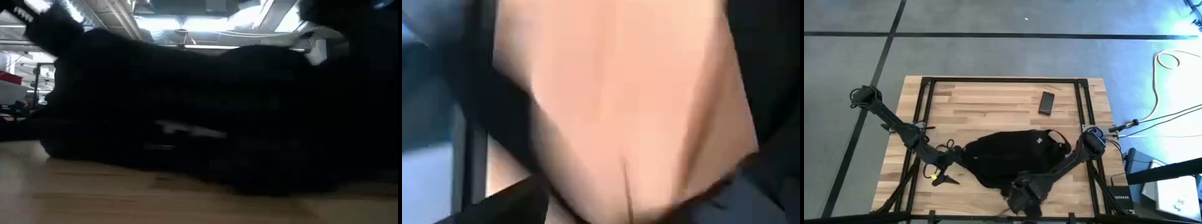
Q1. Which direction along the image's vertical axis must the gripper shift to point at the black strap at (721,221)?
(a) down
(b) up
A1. (a) down

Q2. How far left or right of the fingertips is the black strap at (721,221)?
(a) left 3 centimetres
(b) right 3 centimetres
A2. (b) right 3 centimetres

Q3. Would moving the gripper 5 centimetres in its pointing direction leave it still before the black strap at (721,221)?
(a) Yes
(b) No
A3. (b) No

